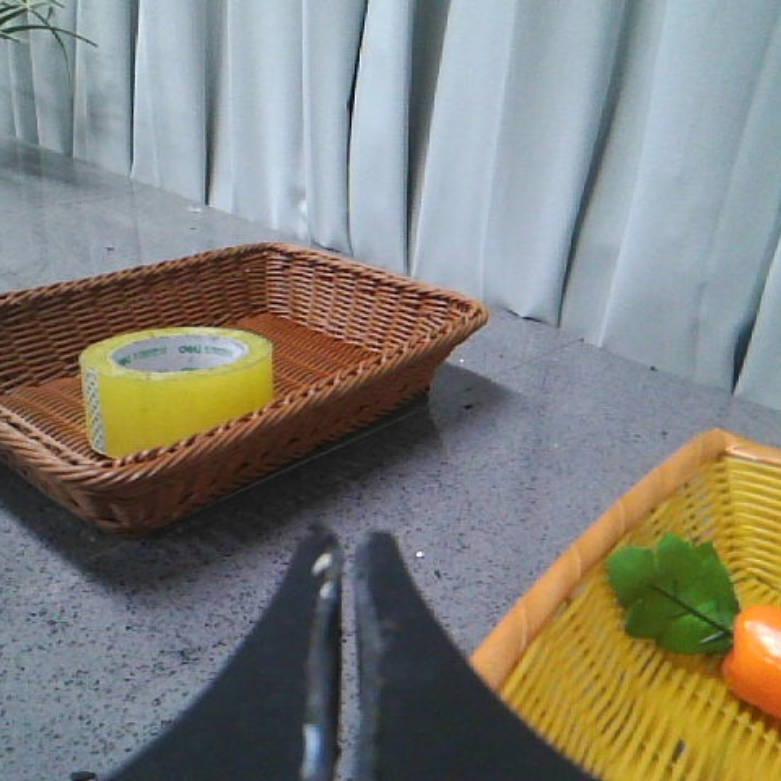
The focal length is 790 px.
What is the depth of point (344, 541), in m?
0.423
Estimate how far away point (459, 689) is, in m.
0.074
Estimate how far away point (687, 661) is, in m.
0.344
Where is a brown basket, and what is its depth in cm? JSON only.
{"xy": [360, 334], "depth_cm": 63.5}
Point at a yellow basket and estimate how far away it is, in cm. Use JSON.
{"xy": [638, 711], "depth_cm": 31.4}
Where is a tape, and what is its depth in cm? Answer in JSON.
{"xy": [158, 386], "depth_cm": 41.8}
